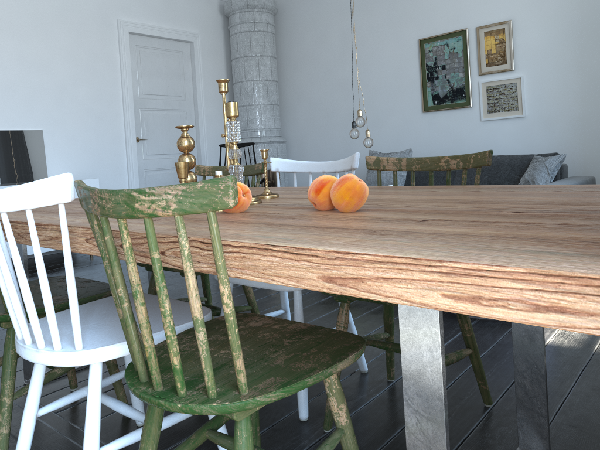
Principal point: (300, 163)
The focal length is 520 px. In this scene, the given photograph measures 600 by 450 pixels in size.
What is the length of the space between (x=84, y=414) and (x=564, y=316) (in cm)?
176

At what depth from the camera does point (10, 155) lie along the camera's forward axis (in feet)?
16.0

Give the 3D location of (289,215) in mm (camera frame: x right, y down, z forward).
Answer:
(-23, 118, 1179)

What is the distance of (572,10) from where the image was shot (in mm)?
4742

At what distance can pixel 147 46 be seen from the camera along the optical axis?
6.14m

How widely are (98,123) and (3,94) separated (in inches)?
38.1

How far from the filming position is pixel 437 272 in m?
0.61

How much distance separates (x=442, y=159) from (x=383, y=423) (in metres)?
0.87

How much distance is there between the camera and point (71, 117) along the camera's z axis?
5.35 metres

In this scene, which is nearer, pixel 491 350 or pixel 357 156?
pixel 357 156

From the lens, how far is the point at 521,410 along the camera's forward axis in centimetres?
140

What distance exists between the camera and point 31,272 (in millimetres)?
4310

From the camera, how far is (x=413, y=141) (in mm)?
5842

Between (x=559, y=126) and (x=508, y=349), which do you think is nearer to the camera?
(x=508, y=349)

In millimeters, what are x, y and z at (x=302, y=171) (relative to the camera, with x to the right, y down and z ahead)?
(9, 33, 2184)

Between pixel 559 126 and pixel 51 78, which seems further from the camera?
pixel 51 78

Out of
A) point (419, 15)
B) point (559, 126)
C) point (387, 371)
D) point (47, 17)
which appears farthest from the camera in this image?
point (419, 15)

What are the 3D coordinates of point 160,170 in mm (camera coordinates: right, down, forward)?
(-1686, 88, 6224)

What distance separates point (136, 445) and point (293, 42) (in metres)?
5.90

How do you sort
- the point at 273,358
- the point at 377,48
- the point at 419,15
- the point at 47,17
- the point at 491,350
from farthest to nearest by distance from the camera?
1. the point at 377,48
2. the point at 419,15
3. the point at 47,17
4. the point at 491,350
5. the point at 273,358

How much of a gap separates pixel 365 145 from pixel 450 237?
9.92 ft

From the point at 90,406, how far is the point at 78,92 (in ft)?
15.8

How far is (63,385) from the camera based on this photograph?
2.02 meters
